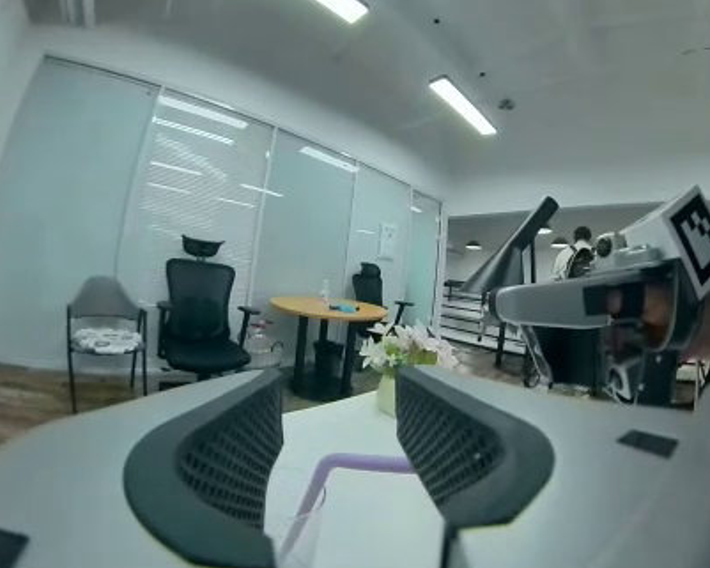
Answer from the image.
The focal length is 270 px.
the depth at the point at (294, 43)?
The point at (294, 43) lies at roughly 7.2 ft from the camera.
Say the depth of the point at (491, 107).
The camera is separated from the point at (491, 107) by 10.1 ft.
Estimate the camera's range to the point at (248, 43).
Measured from the camera, the point at (248, 43) is 6.2 ft away.
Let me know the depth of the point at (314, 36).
The depth at the point at (314, 36) is 7.1 ft.
